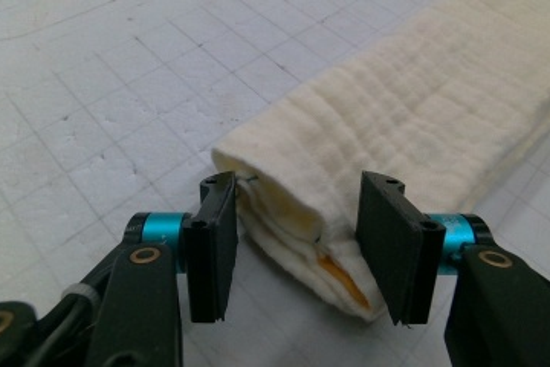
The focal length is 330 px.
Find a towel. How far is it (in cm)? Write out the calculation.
Pixel: (433, 110)
Endpoints: (352, 58), (489, 184)
Apparent size = √((489 − 352)² + (184 − 58)²) = 186 px
Real size ≈ 6.9 cm
Depth = focal length × real size ÷ apparent size = 330 × 6.9 ÷ 186 = 12.2 cm
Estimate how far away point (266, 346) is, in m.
0.095
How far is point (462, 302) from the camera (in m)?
0.064
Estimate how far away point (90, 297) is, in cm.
6.3
